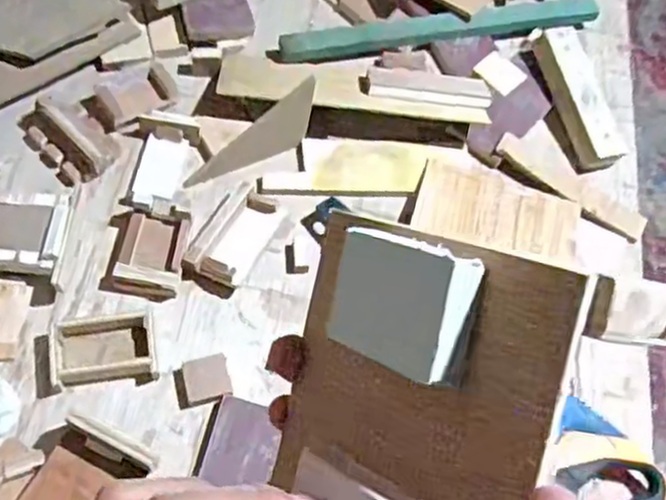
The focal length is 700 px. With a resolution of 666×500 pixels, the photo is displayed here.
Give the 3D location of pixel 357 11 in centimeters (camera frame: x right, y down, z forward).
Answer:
(3.6, -37.0, 110.9)

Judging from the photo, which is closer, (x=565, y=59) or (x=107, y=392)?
(x=107, y=392)

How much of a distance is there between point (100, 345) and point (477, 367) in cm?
65.7

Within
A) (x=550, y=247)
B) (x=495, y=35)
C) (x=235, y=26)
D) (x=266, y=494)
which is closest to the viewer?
(x=266, y=494)

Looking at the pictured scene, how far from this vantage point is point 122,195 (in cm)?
88.6

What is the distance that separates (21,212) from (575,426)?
27.87 inches

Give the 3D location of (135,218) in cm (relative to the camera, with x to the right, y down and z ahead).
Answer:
(-24.5, -4.0, 84.9)

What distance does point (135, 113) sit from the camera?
2.981 feet

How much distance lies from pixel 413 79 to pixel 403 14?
15.7 cm

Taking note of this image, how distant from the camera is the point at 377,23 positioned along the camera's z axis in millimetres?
1043

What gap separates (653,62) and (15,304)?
1903 millimetres

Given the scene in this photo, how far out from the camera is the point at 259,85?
3.329ft

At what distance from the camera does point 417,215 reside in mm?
920

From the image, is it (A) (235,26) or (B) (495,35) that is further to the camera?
(B) (495,35)

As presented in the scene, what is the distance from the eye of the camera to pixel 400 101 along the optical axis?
39.11 inches

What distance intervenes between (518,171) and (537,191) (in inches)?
2.07

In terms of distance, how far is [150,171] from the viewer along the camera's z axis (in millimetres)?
903

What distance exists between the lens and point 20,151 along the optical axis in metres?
0.890

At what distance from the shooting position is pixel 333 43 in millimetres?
1022

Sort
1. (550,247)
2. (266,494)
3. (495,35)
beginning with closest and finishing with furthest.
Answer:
(266,494), (550,247), (495,35)

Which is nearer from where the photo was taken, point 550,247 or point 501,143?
point 550,247

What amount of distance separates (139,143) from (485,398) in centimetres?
79.7

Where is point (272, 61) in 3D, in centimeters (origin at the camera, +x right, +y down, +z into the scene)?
(-9.1, -27.8, 104.3)
